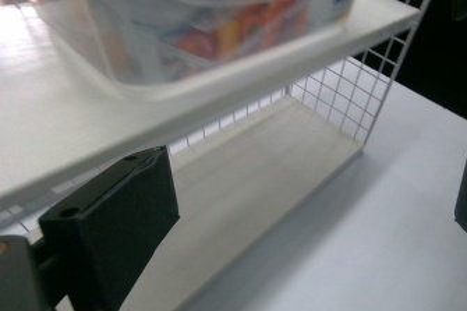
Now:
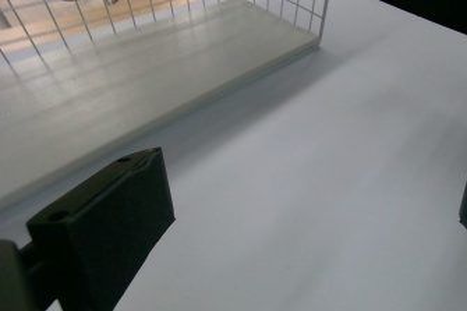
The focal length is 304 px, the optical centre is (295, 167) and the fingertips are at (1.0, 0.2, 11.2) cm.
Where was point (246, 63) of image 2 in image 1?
[305, 181]
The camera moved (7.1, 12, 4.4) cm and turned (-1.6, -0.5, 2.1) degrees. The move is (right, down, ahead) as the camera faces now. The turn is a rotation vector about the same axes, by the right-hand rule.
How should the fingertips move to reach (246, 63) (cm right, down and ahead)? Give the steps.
In image 1: (305, 181)
Lens distortion: small
With the camera's turn undone = (305, 181) rotated by (1.6, 0.5, -2.1) degrees = (308, 172)
Parallax in y = 172 - 63 = 109 px
Pixels from centre = 172 - 167 = 5 px
Depth = (focal length * move down - pixels from centre * move ahead) / parallax = (304 * 12 - 5 * 4.4) / 109 = (3648 - 22) / 109 = 3626 / 109 = 33.3 cm
Right of the camera ≈ -5.5 cm
Down from the camera ≈ -11.5 cm
From the fingertips = (right, down, depth) - fingertips = (-5.5, -11.5, 33.3) - (1.0, 0.2, 11.2) = (-6.5, -11.7, 22.1) cm
Between the fingers? no
